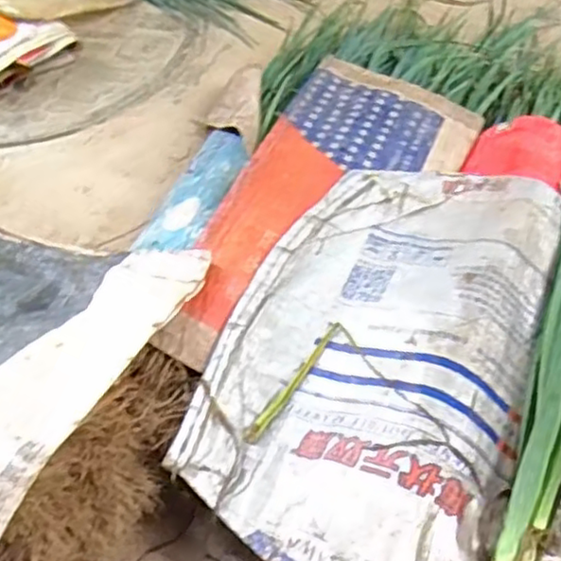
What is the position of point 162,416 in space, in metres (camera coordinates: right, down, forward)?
(-0.121, 0.139, 0.689)

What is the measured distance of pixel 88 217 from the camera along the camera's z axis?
3.421 feet

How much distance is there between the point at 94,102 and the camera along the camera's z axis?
1214 mm

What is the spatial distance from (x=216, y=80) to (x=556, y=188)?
66.5 centimetres

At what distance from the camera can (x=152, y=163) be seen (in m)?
1.085

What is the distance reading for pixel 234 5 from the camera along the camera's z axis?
1.394m

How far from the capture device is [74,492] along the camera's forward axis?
0.632 meters

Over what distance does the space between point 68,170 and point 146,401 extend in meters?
0.548

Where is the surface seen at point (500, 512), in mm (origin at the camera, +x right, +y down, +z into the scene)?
(197, 207, 611)

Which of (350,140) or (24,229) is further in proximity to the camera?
(24,229)

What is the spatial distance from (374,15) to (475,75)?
290 millimetres

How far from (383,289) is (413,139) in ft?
0.913

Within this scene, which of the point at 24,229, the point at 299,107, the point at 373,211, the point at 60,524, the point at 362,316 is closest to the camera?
the point at 60,524

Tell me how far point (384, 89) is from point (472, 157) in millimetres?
165

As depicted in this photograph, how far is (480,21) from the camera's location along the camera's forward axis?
52.17 inches

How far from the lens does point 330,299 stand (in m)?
0.758

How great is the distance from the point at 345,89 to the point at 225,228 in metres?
0.326

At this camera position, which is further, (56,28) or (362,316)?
(56,28)

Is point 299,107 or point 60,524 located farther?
point 299,107

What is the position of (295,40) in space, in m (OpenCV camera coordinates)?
(0.030, -0.473, 1.305)

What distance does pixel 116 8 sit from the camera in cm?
136.5

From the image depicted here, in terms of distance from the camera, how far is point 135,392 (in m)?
0.680

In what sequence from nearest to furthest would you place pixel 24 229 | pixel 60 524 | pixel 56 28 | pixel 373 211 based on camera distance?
1. pixel 60 524
2. pixel 373 211
3. pixel 24 229
4. pixel 56 28
